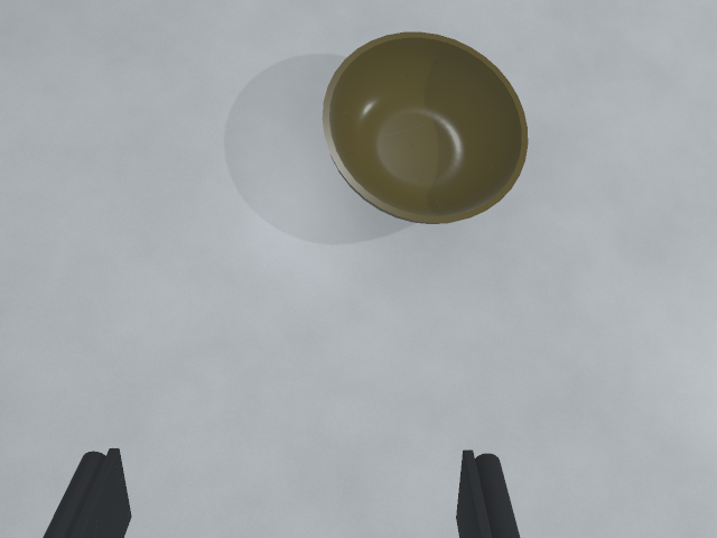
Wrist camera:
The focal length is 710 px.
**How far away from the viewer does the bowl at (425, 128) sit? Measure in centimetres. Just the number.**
34.1

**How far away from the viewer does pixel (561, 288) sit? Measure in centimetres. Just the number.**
33.3

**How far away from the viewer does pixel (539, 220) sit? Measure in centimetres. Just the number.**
34.1

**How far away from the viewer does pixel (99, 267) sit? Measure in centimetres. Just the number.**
30.0

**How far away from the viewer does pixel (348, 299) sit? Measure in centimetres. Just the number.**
31.4

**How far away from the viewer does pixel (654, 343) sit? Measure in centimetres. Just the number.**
33.3

